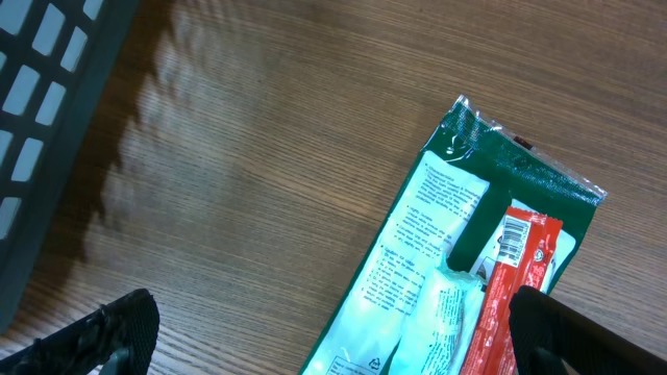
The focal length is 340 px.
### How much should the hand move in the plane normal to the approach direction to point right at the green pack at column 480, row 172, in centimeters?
The gripper should go 10.9 centimeters right and 2.7 centimeters down.

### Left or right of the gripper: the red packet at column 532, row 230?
Looks like right.

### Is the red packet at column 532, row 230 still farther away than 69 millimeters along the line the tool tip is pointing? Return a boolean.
true

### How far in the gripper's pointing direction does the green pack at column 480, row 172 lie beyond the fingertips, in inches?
About 6.3 inches, forward only.

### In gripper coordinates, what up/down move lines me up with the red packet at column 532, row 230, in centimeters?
The up/down move of the end effector in its own frame that lines it up with the red packet at column 532, row 230 is 4.9 centimeters down.

